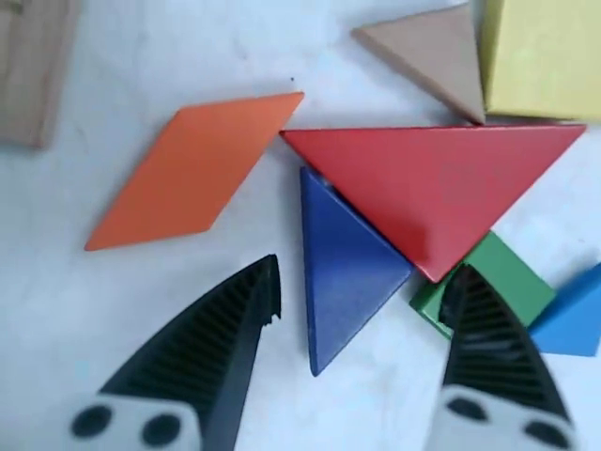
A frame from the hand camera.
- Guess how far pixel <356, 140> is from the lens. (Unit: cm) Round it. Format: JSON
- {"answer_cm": 12}
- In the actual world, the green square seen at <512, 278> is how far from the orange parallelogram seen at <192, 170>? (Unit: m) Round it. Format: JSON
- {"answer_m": 0.10}
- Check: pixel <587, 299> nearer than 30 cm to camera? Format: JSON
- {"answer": true}
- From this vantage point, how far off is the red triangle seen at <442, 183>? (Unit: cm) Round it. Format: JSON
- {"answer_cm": 13}
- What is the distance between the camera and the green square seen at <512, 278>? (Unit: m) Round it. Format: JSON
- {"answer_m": 0.14}
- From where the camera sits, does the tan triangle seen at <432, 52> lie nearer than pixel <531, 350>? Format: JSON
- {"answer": false}
